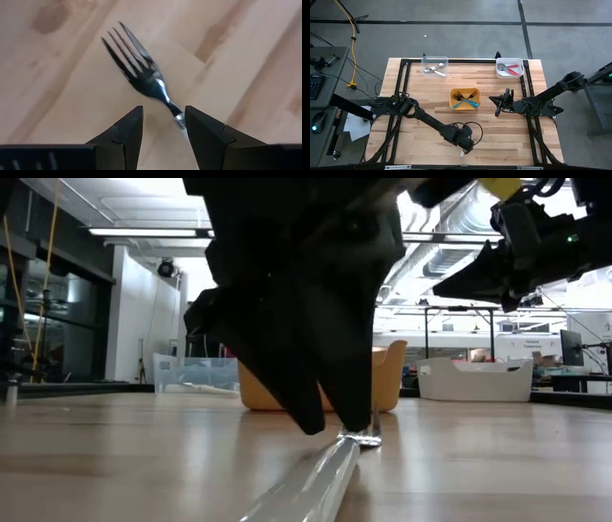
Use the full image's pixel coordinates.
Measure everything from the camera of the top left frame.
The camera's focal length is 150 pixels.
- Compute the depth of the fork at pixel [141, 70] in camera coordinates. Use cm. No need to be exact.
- 11 cm
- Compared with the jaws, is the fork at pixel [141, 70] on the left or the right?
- Left
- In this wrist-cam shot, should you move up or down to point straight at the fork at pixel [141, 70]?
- Up
